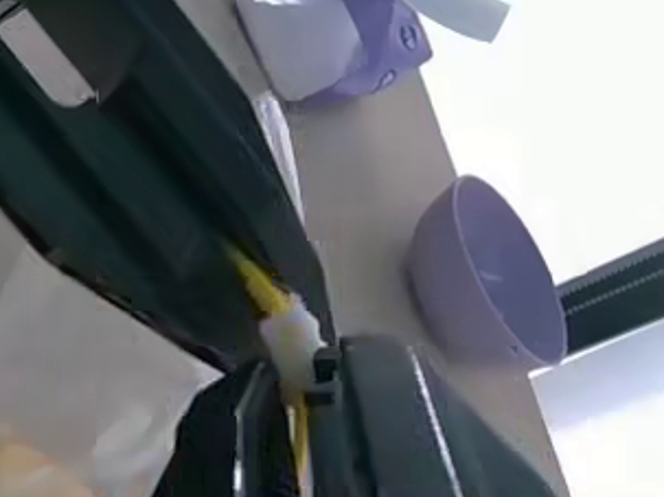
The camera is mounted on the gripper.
What's the depth of pixel (182, 167) in this frame? Answer in cm. -> ~11.8 centimetres
quick q: pixel (356, 12) farther from cam than pixel (610, 458)? -> No
What depth would a depth sensor at the camera report for pixel (235, 384)? Answer in cm. -> ~8.6 centimetres
